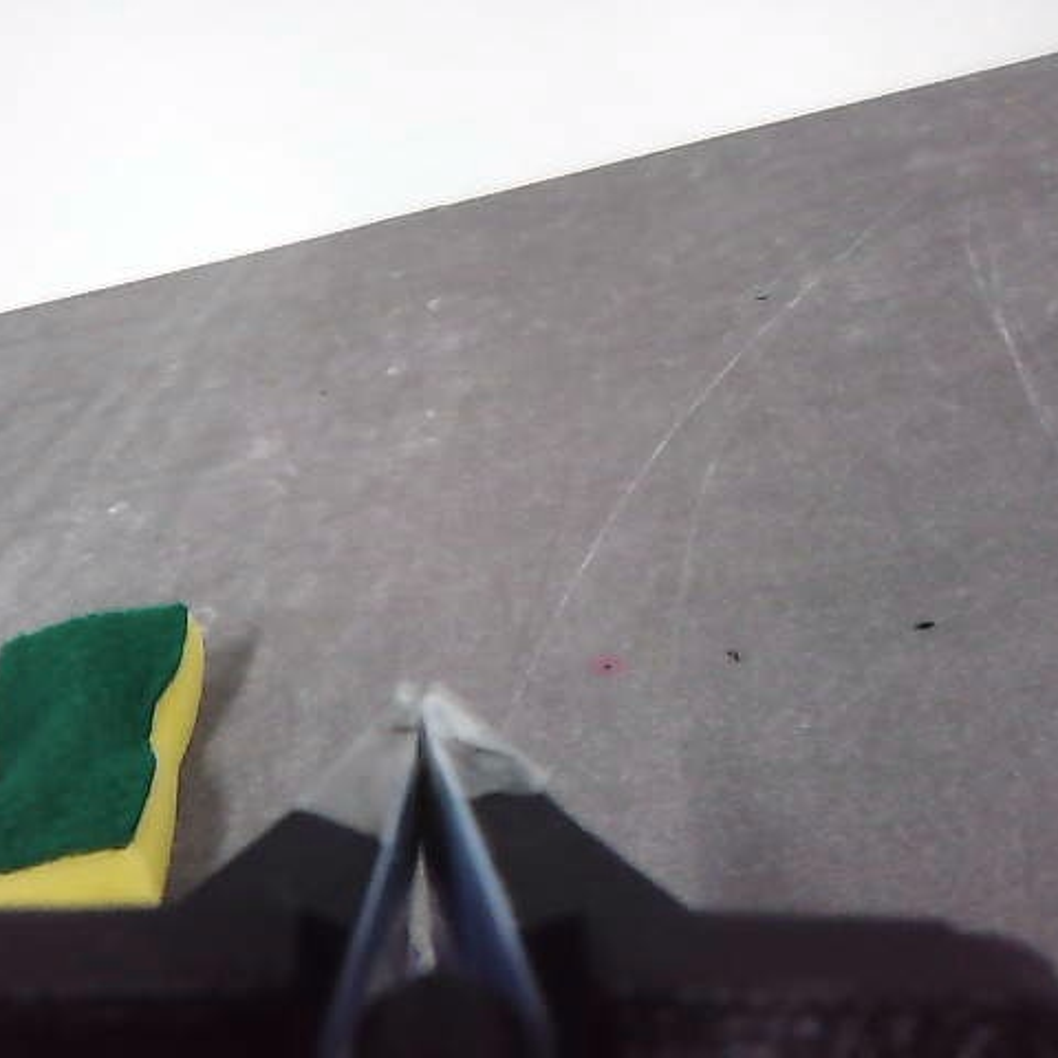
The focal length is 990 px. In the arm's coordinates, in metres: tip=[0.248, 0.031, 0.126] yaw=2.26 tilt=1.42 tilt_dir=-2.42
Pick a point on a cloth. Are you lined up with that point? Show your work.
Cloth: pixel (71, 761)
Where the gripper would land if lowered straight down: below the image
Error right in the image: about -0.120 m
Error up in the image: about 0.108 m
Image right, in the arm's axes = (cos(yaw), sin(yaw)) = (cos(2.26), sin(2.26)) = (-0.636, 0.772)
Image up, in the arm's axes = (-sin(yaw), cos(yaw)) = (-0.772, -0.636)
Move = error right * image right + error up * image up = -0.120 * (-0.636, 0.772) + 0.108 * (-0.772, -0.636) = (-0.007, -0.161) m
Target = tip + move = (0.248, 0.031) + (-0.007, -0.161) = (0.241, -0.130) m
Length of the move = sqrt((-0.007)^2 + (-0.161)^2) = 0.161 m
Lined up (within 0.02 m)? 0.161 >= 0.02, so no
